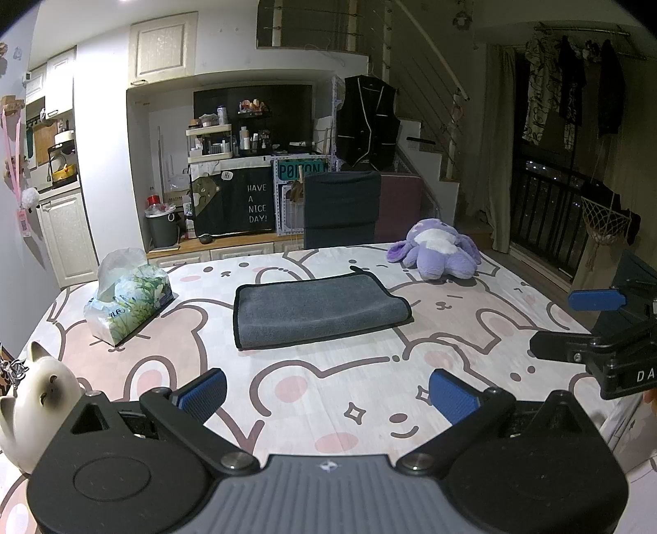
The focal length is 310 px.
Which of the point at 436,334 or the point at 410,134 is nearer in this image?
the point at 436,334

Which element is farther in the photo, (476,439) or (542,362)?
(542,362)

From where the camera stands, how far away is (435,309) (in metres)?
0.570

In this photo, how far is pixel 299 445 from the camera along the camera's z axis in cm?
32.5

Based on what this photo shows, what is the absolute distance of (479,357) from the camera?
453 mm

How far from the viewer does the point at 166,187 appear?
2.173 m

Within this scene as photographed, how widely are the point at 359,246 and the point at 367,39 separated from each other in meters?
1.907

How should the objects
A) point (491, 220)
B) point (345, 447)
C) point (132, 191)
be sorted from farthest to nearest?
point (491, 220) → point (132, 191) → point (345, 447)

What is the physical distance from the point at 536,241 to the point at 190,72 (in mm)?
3259

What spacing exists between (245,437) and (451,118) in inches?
104.80

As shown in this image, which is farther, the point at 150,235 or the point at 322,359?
the point at 150,235

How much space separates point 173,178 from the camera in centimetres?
216.6

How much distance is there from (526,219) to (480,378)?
2947 millimetres

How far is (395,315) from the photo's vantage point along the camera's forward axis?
51.6 centimetres

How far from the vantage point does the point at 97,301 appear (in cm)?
41.9

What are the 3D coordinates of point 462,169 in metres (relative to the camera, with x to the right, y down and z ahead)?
(1.355, -1.306, 2.667)

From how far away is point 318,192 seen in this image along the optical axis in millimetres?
1294

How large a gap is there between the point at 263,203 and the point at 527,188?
251.6 centimetres

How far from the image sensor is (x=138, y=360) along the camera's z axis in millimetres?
424

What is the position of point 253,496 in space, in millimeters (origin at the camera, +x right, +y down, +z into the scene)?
(-14, 37, 49)

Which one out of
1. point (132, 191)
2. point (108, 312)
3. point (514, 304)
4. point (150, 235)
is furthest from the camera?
point (150, 235)

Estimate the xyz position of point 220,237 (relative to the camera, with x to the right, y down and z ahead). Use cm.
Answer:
(-80.5, -47.2, 219.0)

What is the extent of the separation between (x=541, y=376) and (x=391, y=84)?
88.42 inches
